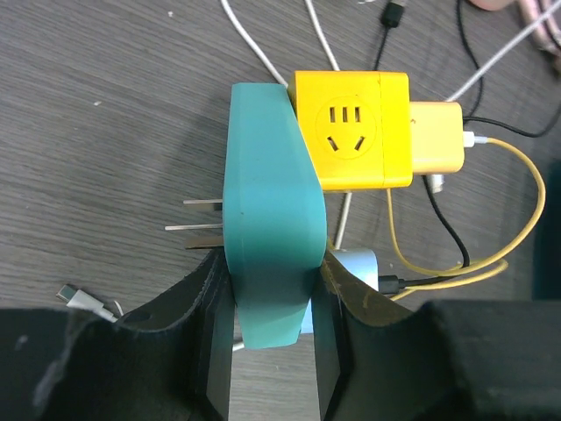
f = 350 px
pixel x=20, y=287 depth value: 7.0 inches.
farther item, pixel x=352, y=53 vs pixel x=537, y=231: Pixel x=537, y=231.
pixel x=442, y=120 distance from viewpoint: 7.6 inches.
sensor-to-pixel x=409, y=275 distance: 11.3 inches.
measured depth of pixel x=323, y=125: 6.5 inches.
